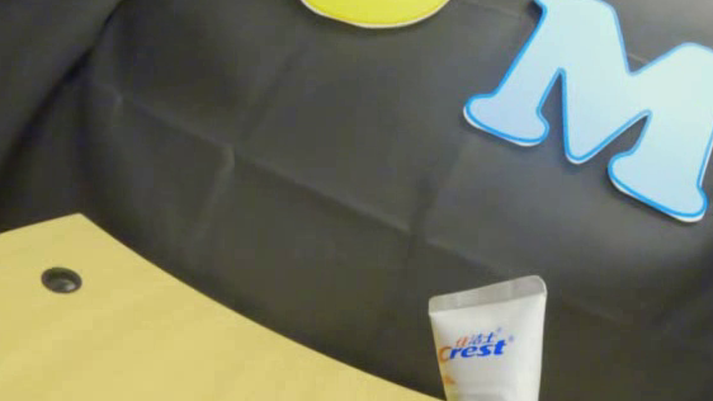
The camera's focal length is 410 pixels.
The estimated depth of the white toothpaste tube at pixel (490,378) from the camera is 9.5cm.
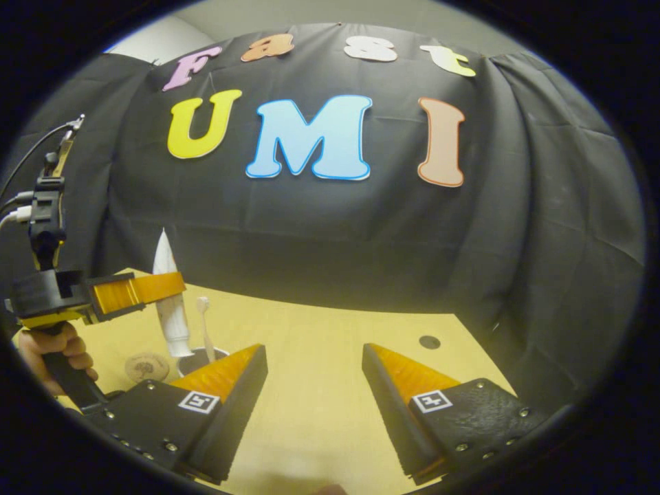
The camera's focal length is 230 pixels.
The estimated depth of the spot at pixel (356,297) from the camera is 60.7cm.
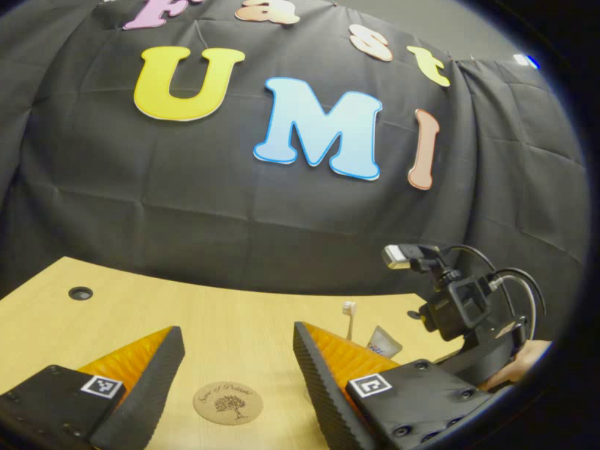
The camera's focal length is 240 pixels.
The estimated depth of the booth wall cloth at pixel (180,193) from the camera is 60.4cm.
